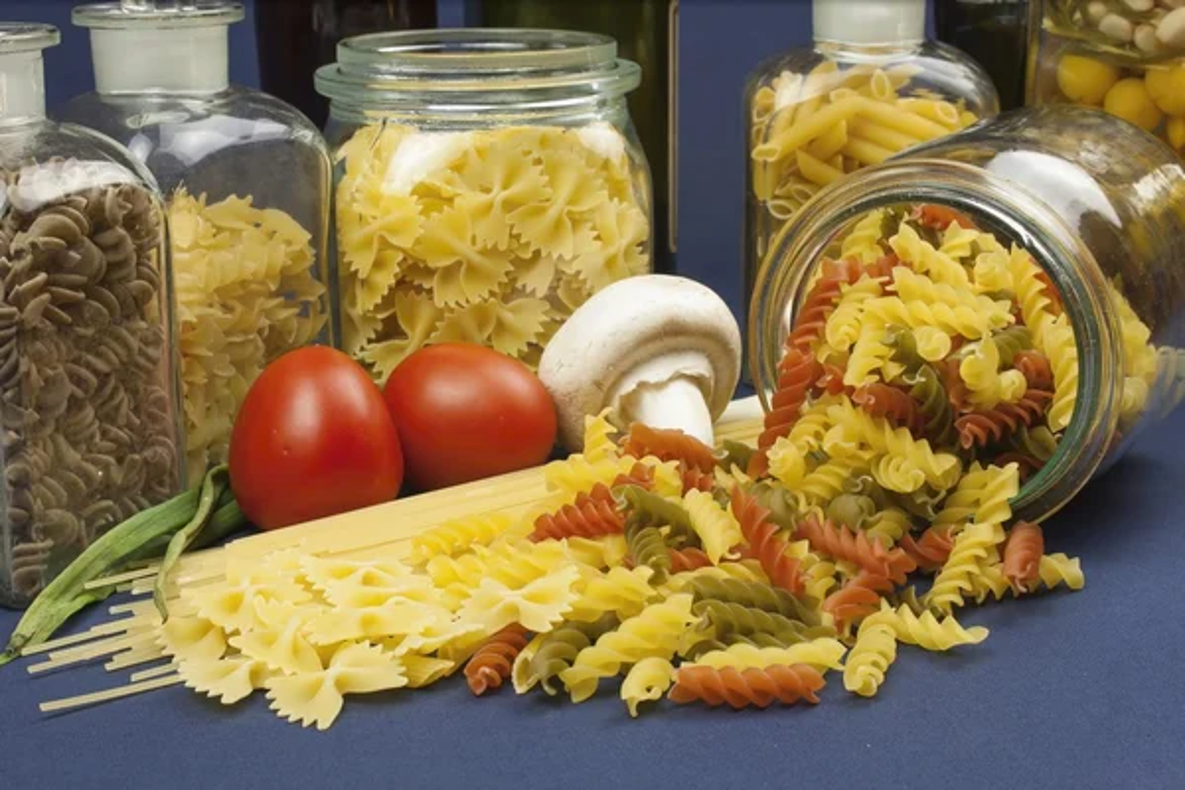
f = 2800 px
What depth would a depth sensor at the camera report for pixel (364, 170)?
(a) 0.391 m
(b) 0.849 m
b
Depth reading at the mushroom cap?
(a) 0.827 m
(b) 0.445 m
a
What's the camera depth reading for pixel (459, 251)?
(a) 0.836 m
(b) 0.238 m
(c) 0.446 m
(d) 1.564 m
a
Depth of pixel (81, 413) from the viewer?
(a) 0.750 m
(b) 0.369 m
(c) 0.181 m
a
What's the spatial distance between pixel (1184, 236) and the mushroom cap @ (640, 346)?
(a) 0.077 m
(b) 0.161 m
b
